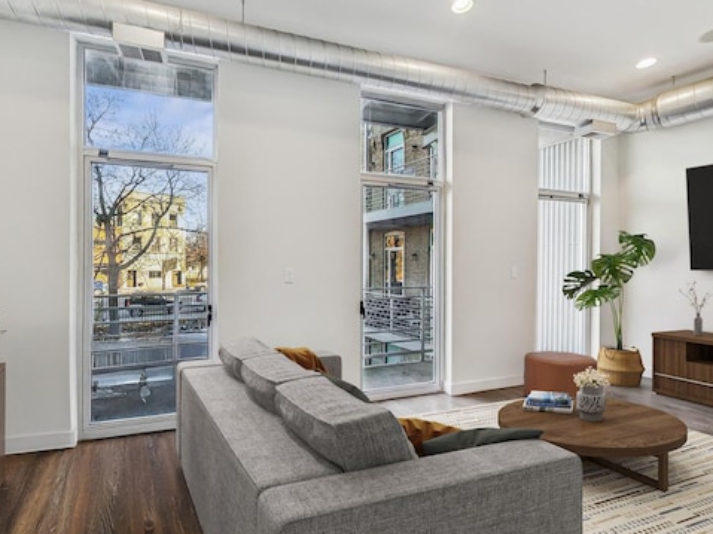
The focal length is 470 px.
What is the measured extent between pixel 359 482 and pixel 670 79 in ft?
18.4

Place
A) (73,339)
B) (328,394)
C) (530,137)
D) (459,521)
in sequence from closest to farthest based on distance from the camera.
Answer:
(459,521), (328,394), (73,339), (530,137)

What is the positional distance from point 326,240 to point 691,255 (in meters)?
3.99

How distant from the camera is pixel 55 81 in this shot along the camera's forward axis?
3370 millimetres

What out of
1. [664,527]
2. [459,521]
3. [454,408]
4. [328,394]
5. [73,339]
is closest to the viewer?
[459,521]

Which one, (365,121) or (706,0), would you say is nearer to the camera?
(706,0)

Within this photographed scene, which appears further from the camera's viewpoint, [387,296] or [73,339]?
[387,296]

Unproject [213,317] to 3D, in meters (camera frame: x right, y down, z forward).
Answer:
(-1.22, 0.43, 3.93)

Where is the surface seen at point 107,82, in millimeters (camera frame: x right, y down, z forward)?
(-1996, -1478, 3709)

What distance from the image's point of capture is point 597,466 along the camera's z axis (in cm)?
312

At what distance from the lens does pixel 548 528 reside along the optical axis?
5.01ft

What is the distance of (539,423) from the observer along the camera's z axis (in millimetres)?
2951

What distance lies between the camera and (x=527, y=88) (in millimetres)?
4576

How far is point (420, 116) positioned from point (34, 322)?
3.98 metres

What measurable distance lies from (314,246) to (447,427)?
8.57ft

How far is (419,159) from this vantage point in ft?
16.3

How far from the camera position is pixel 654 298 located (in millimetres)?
5605

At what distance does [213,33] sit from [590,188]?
4815mm

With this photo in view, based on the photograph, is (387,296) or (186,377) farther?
(387,296)

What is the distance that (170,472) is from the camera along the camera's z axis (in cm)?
299

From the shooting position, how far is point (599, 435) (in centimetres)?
276

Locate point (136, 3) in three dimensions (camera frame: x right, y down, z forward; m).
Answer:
(-1.47, -1.75, 3.10)

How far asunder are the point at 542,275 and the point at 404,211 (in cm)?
220
